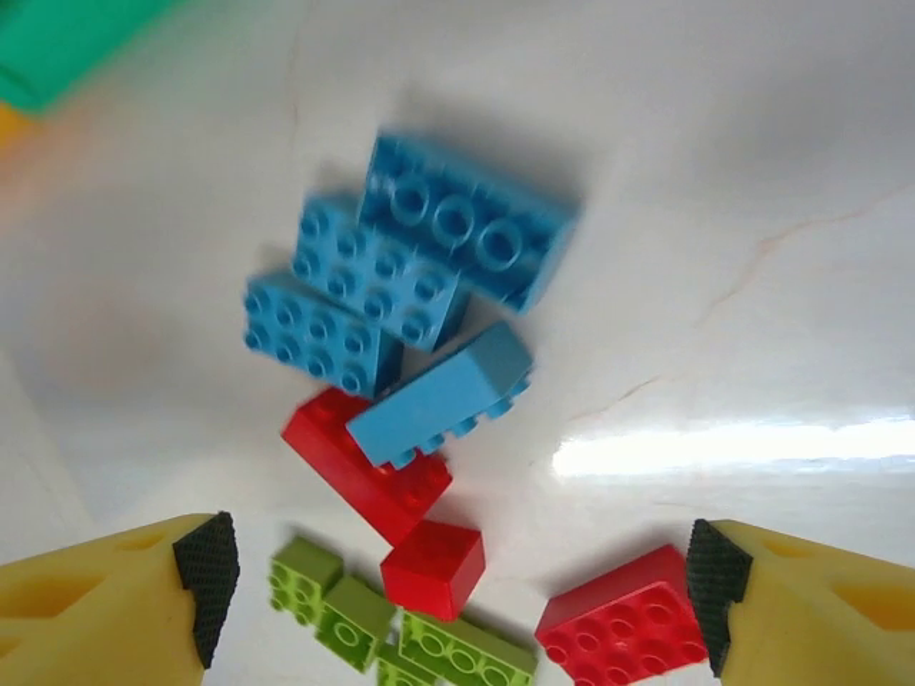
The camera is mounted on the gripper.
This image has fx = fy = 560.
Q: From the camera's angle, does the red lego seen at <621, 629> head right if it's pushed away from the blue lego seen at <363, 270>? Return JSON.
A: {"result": "yes"}
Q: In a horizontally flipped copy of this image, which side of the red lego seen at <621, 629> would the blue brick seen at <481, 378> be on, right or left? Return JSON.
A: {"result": "right"}
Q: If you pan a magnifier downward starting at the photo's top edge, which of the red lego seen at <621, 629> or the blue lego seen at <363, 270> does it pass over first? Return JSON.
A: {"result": "the blue lego"}
